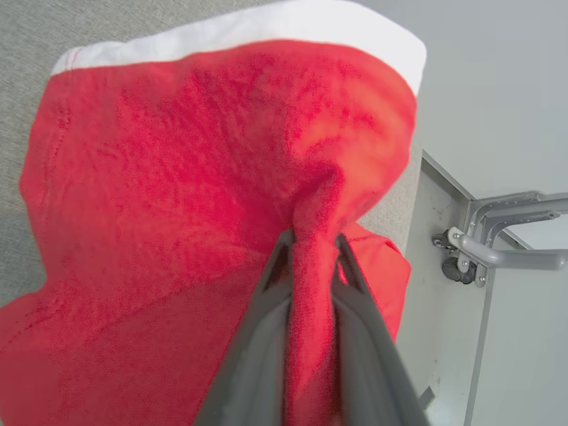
<question>Along the viewing direction, how far away is pixel (x=13, y=258)? No need to be exact.</question>
<answer>17 cm.</answer>
<question>Which is more close to camera, pixel (x=437, y=118) or pixel (x=534, y=104)?</question>
<answer>Pixel (x=534, y=104).</answer>
<question>Pixel (x=8, y=239) nearer to the lens than pixel (x=445, y=84)? Reply YES or NO.</question>
<answer>YES.</answer>
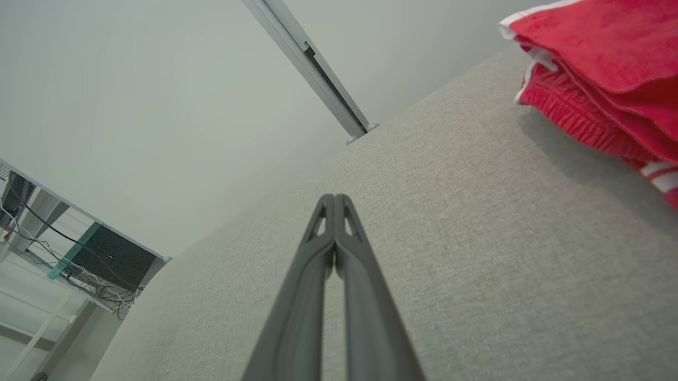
<question>Along the viewing direction, how far away is pixel (x=247, y=29)? No need to be exact.</question>
<answer>58 cm.</answer>
<question>Which is more close to camera, pixel (x=490, y=333) or pixel (x=100, y=208)?</question>
<answer>Pixel (x=490, y=333).</answer>
<question>Pixel (x=241, y=195) nearer to the lens than pixel (x=565, y=293)? Reply YES or NO.</question>
<answer>NO.</answer>
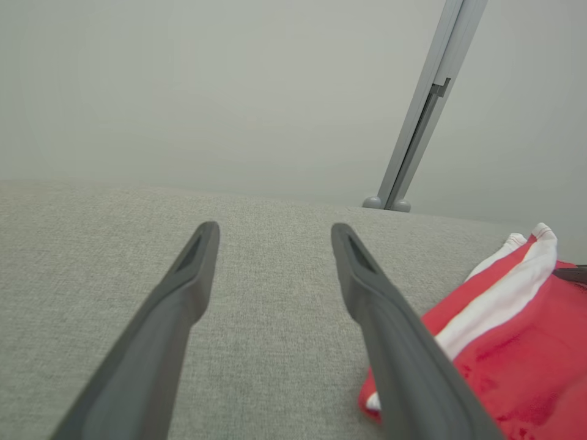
<question>Along the viewing direction, how far away is pixel (x=158, y=97)? No need to be exact.</question>
<answer>55 cm.</answer>
<question>Which is more close to camera, pixel (x=361, y=420) or pixel (x=14, y=94)?</question>
<answer>Pixel (x=361, y=420).</answer>
<question>Pixel (x=495, y=226) nearer to the lens than pixel (x=499, y=187)? Reply YES or NO.</question>
<answer>YES.</answer>
